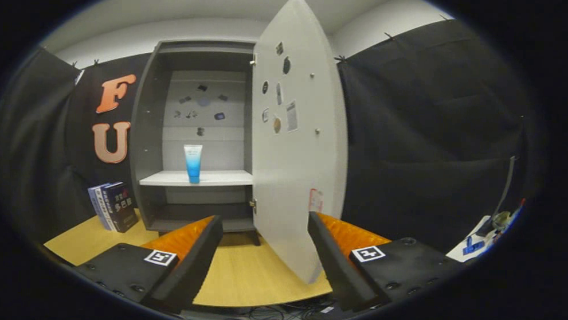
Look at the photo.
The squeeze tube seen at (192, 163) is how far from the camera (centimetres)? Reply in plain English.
The depth is 47.2 cm.
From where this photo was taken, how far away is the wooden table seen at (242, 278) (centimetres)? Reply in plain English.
The camera is 43.3 cm from the wooden table seen at (242, 278).
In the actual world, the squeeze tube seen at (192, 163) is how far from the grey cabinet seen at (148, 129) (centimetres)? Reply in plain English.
Best guess: 26.3 cm.
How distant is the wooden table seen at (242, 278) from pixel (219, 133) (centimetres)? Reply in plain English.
About 68.7 cm apart.
